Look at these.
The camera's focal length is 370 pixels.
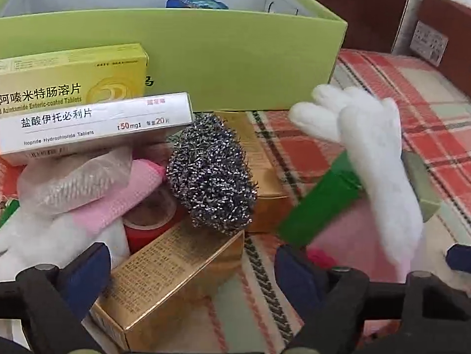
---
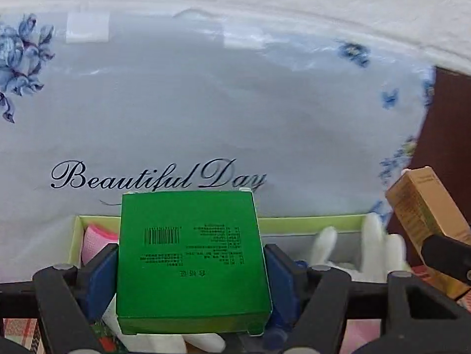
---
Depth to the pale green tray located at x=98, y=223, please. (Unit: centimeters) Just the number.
30.4
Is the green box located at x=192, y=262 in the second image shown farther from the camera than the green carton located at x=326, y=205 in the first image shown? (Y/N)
N
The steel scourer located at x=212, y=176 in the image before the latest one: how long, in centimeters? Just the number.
5.8
